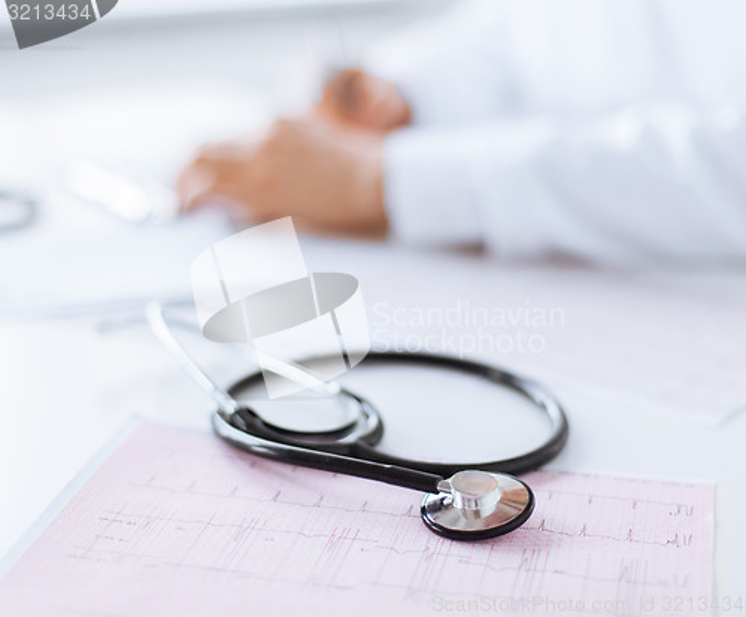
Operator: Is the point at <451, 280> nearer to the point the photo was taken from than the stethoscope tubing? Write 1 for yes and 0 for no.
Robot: 0
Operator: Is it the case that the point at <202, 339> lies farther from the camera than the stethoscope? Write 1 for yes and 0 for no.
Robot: 1
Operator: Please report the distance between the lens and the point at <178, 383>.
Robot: 26.7 in.
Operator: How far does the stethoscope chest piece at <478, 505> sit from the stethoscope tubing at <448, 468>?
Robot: 1.0 in.
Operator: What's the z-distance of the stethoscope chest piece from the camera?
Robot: 21.4 in.
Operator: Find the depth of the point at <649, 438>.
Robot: 24.1 in.
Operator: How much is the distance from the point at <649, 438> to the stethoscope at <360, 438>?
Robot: 5.3 in.
